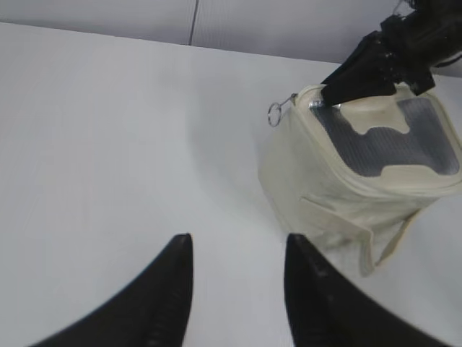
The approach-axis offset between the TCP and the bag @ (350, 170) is 196mm.
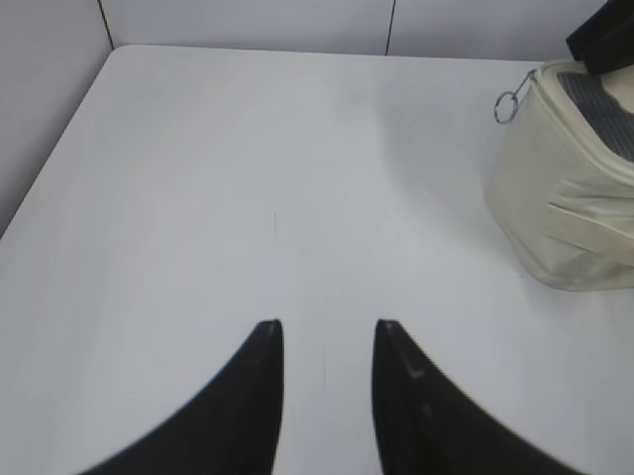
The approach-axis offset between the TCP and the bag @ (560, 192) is 249mm.
